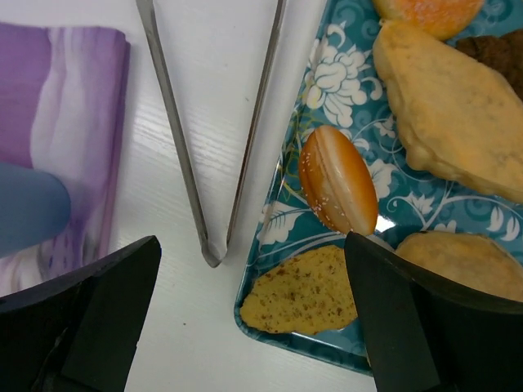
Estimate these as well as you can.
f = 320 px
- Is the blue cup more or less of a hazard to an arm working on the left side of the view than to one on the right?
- more
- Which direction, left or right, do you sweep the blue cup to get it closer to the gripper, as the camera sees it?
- right
